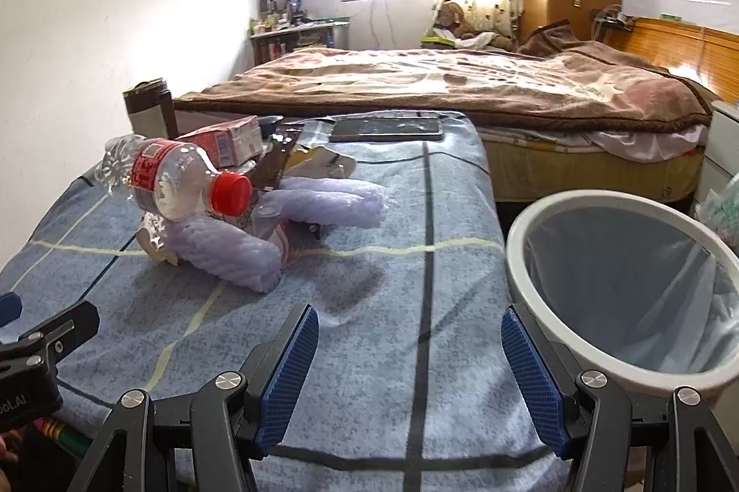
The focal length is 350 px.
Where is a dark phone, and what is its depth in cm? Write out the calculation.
Pixel: (350, 129)
Edge pixels: (332, 130), (441, 128)
Apparent size = √((441 - 332)² + (130 - 128)²) = 109 px
Actual size ≈ 15.7 cm
Depth = focal length · actual size / apparent size = 350 · 15.7 / 109 = 50.4 cm
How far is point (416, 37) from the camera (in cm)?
263.7
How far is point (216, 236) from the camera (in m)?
0.226
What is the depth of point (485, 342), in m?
0.186
